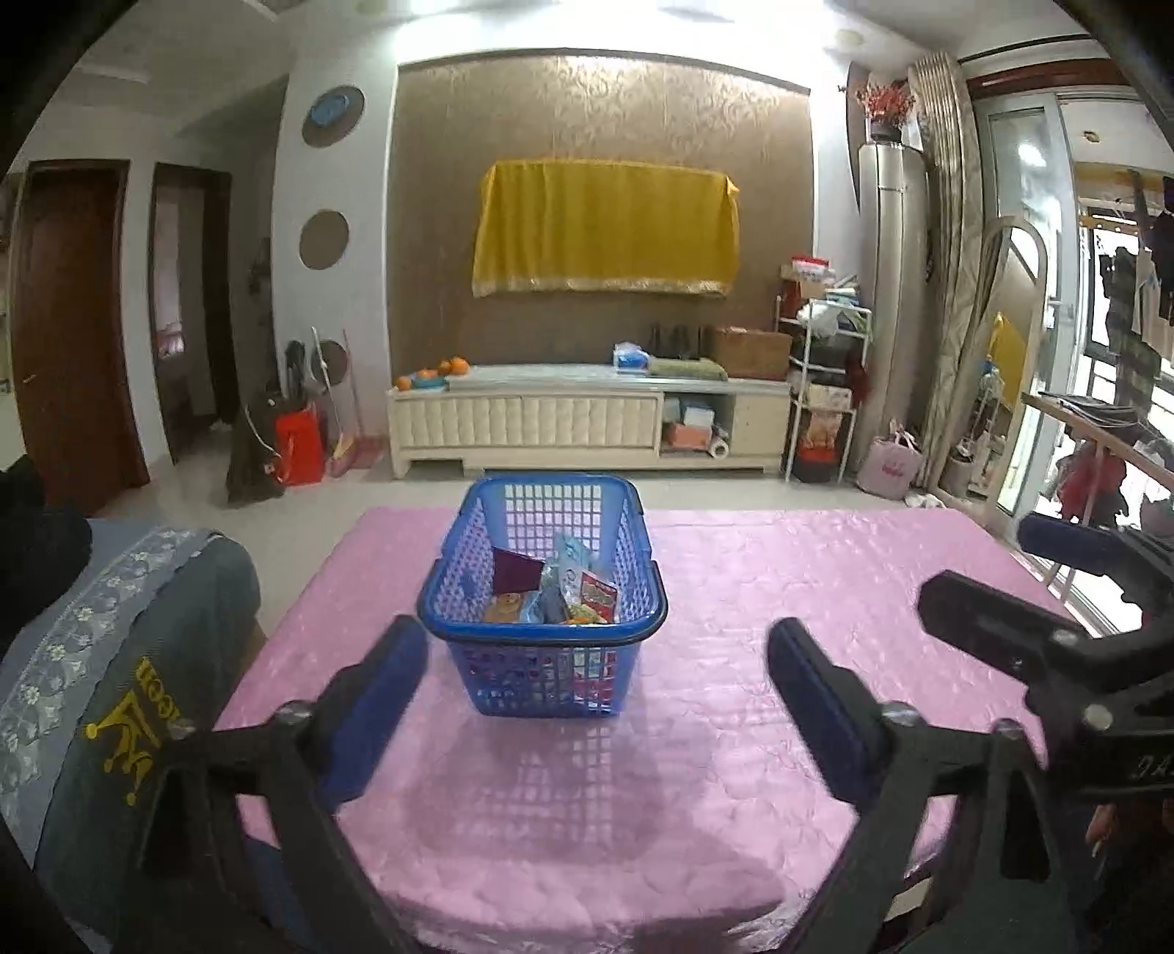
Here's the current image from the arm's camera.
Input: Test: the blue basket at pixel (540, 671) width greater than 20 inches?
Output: No
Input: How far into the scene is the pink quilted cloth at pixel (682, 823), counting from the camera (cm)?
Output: 25.2 centimeters
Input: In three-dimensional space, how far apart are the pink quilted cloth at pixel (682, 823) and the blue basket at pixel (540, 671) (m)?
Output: 0.155 meters
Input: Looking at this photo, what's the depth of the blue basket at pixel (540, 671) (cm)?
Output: 30.0 centimeters
